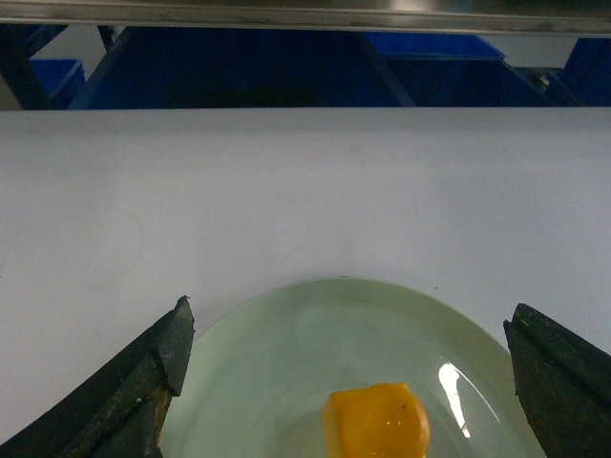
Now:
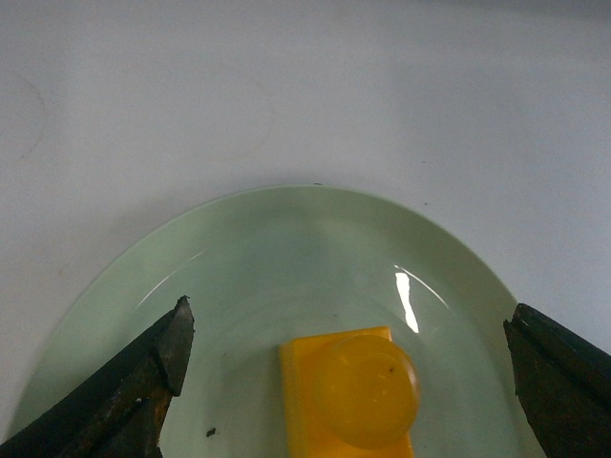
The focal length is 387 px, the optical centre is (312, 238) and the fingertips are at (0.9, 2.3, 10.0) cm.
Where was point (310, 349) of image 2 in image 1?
[344, 400]
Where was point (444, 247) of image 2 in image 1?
[453, 323]
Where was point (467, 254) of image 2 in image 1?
[473, 327]
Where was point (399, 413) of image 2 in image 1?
[411, 439]
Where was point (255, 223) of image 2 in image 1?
[296, 311]
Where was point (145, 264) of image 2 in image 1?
[214, 347]
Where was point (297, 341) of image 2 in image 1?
[334, 394]
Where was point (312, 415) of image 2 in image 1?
[347, 446]
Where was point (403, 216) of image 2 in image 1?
[414, 298]
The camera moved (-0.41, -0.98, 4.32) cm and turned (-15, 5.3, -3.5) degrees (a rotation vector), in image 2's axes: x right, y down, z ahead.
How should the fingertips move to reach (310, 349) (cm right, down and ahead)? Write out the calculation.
In image 1: (344, 400)
Lens distortion: small
Corrected for the turn = (344, 400) rotated by (15, -5.3, 3.5) degrees = (301, 291)
Disparity in y = 291 - 349 = -58 px
Pixels from centre = 291 - 238 = 53 px
Depth = (focal length × move down - pixels from centre × move ahead) / disparity = (387 × (-0.98) - 53 × 4.32) / (-58) = (-379.26 - 228.96) / (-58) = -608.22 / (-58) = 10.5 cm
Right of the camera = (x - centre x) × depth / focal length = (310 - 312) × 10.5 / 387 = -0.1 cm
Down from the camera = (y - centre y) × depth / focal length = (349 - 238) × 10.5 / 387 = 3.0 cm
Offset = (right, down, depth) - fingertips = (-0.1, 3.0, 10.5) - (0.9, 2.3, 10.0) = (-1.0, 0.7, 0.5) cm
Between the fingers? yes
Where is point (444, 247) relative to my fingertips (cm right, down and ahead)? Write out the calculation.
In image 1: (453, 323)
Lens distortion: small
Corrected for the turn = (453, 323) rotated by (15, -5.3, 3.5) degrees = (409, 226)
Disparity in x = 409 - 444 = -35 px
Pixels from centre = 409 - 312 = 97 px
Depth = (focal length × move right - pixels from centre × move ahead) / disparity = (387 × (-0.41) - 97 × 4.32) / (-35) = (-158.67 - 419.04) / (-35) = -577.71 / (-35) = 16.5 cm
Right of the camera = (x - centre x) × depth / focal length = (444 - 312) × 16.5 / 387 = 5.6 cm
Down from the camera = (y - centre y) × depth / focal length = (247 - 238) × 16.5 / 387 = 0.4 cm
Offset = (right, down, depth) - fingertips = (5.6, 0.4, 16.5) - (0.9, 2.3, 10.0) = (4.7, -1.9, 6.5) cm
Between the fingers? no
